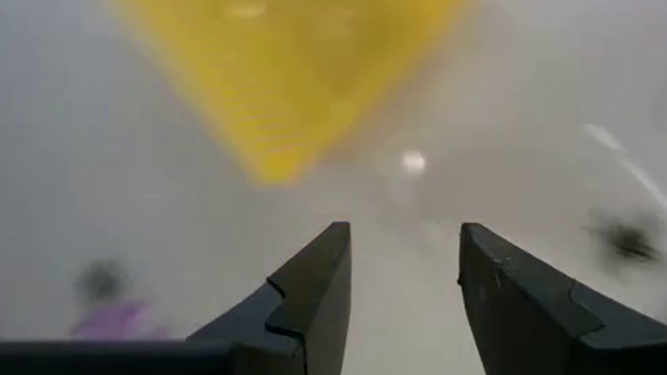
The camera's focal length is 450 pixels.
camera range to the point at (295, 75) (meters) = 0.242
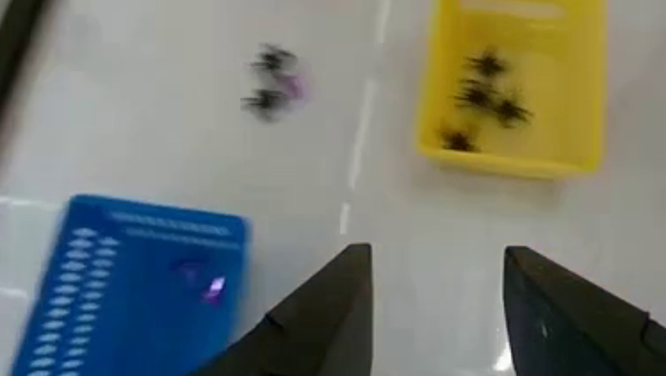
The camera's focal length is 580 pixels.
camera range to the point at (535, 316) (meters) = 0.086
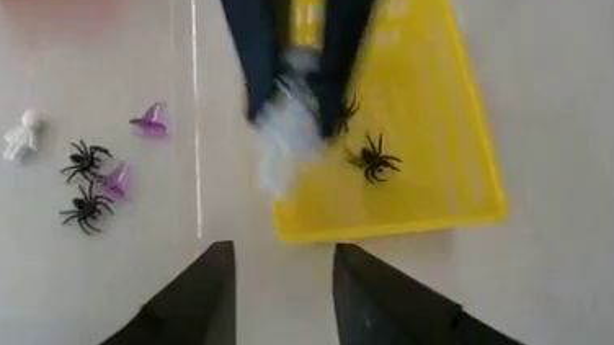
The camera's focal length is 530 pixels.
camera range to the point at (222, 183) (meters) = 0.324
